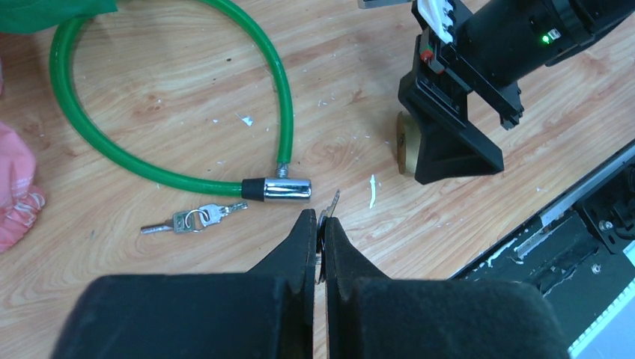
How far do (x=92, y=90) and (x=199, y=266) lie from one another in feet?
0.583

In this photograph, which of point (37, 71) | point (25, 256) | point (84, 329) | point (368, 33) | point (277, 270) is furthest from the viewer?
point (368, 33)

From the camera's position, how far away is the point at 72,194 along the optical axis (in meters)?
0.253

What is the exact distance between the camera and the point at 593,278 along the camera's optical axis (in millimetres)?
348

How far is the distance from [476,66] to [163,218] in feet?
0.856

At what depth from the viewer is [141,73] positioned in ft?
0.944

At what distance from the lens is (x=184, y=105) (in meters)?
0.291

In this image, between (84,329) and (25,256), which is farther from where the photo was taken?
(25,256)

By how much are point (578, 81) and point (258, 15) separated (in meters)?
0.415

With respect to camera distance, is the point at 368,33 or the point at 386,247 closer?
the point at 386,247

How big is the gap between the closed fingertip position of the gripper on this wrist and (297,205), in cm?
14.6

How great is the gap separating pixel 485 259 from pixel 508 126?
0.510ft

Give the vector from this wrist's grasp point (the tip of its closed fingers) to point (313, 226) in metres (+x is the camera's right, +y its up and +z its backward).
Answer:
(-0.003, 0.002, 0.025)

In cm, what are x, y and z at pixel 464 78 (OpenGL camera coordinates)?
(9.4, 6.9, -21.5)

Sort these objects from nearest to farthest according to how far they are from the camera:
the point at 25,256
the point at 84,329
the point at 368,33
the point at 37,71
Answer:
the point at 84,329 < the point at 25,256 < the point at 37,71 < the point at 368,33

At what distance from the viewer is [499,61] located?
211 millimetres

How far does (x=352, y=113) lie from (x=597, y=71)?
14.58 inches

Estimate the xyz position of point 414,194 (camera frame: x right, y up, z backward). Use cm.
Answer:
(9.2, -1.1, -32.5)

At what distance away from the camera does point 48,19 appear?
17.5 cm

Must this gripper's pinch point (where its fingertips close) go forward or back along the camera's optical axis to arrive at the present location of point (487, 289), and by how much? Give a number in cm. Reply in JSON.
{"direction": "back", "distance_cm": 11.5}

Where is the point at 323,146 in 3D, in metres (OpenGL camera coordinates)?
(0.001, 0.035, -0.314)

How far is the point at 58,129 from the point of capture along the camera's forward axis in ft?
0.857

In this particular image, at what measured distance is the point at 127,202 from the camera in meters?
0.261

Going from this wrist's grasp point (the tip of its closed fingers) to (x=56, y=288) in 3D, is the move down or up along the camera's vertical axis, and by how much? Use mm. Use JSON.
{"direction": "down", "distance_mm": 60}

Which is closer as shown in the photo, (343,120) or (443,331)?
(443,331)

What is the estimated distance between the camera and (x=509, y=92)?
22.8cm

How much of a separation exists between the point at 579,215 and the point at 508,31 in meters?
0.283
